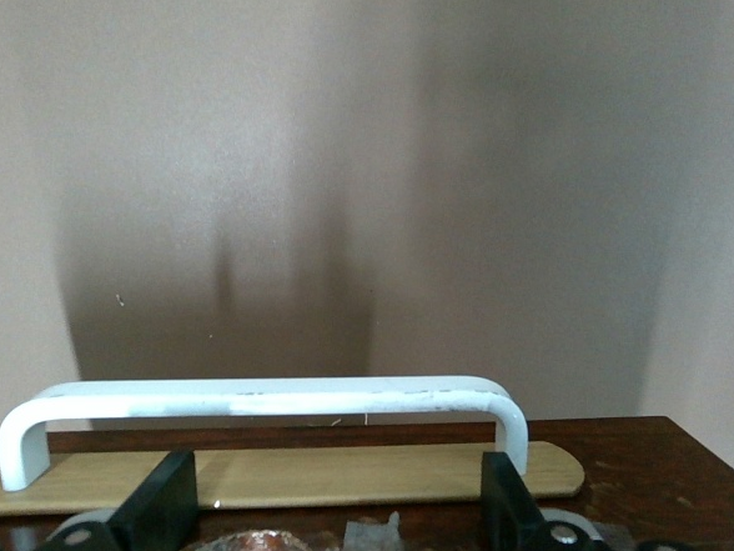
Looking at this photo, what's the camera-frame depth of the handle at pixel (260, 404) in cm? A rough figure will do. approx. 15 centimetres
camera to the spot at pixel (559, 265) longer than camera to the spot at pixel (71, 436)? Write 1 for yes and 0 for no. 1
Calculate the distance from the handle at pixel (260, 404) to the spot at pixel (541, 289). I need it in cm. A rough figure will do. approx. 20 centimetres
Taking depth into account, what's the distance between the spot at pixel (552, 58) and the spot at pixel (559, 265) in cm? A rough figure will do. approx. 11 centimetres
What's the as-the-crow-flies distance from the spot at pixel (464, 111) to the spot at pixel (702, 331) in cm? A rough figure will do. approx. 21 centimetres
